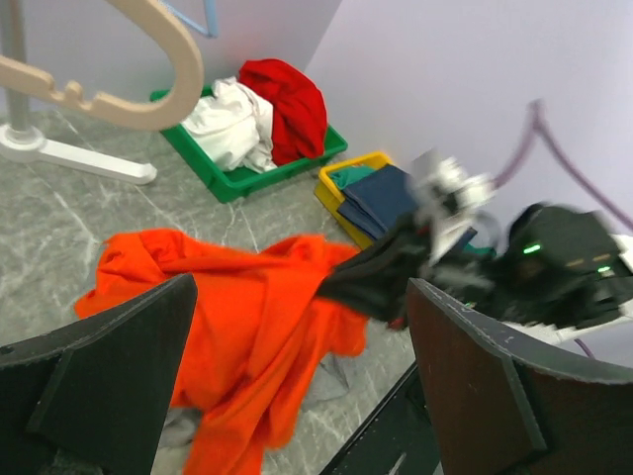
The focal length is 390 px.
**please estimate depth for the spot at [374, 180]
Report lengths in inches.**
33.1 in.

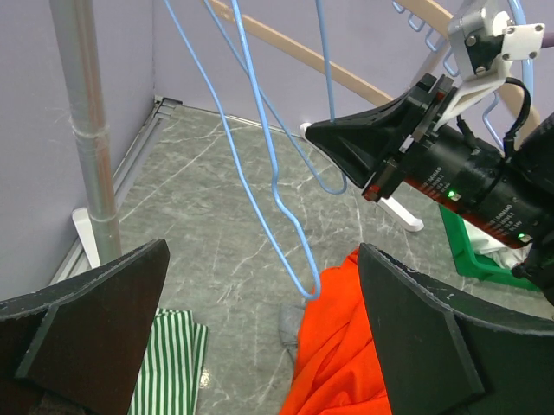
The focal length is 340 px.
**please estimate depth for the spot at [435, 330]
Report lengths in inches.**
3.0 in.

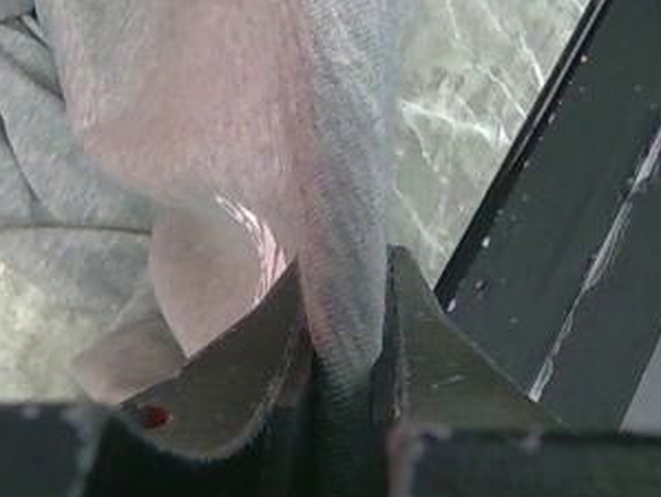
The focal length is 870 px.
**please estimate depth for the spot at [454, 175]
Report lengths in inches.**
18.0 in.

